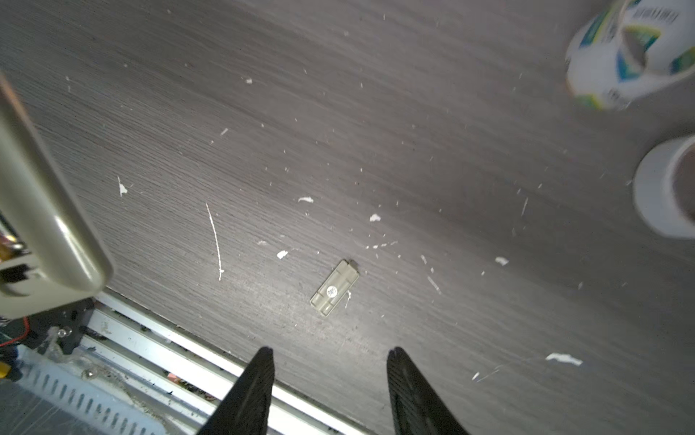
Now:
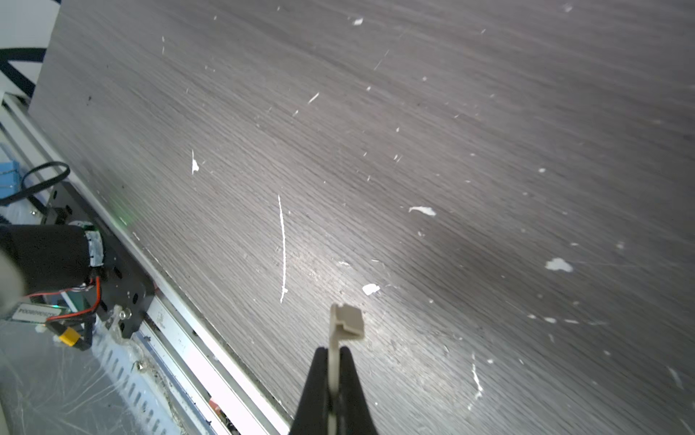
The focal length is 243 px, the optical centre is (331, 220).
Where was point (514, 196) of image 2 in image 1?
[351, 185]
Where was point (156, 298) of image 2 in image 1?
[97, 310]
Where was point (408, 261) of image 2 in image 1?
[302, 231]
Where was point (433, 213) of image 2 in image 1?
[312, 200]
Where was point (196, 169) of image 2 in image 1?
[124, 191]
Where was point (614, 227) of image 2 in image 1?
[393, 194]
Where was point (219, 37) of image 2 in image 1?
[132, 82]
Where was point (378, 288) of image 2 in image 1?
[286, 253]
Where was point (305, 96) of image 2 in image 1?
[217, 130]
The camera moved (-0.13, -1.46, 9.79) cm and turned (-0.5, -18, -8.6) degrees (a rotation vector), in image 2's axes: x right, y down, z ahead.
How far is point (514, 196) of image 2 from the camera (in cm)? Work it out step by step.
Same point in image 1: (351, 185)
Lens distortion: small
Corrected for the turn = (351, 185) rotated by (0.5, 18, 8.6) degrees = (438, 190)
Parallax in x = 438 - 514 = -76 px
Pixels from centre = 438 - 331 = 107 px
Depth = (focal length * move right - pixels from centre * move ahead) / parallax = (243 * (-0.13) - 107 * 9.79) / (-76) = (-31.59 - 1047.53) / (-76) = -1079.12 / (-76) = 14.2 cm
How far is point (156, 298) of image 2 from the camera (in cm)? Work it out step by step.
Same point in image 1: (97, 310)
Lens distortion: small
Corrected for the turn = (97, 310) rotated by (0.5, 18, 8.6) degrees = (205, 266)
Parallax in x = 205 - 156 = 49 px
Pixels from centre = 205 - 331 = -126 px
Depth = (focal length * move right - pixels from centre * move ahead) / parallax = (243 * (-0.13) - (-126) * 9.79) / 49 = (-31.59 - (-1233.54)) / 49 = 1201.95 / 49 = 24.5 cm
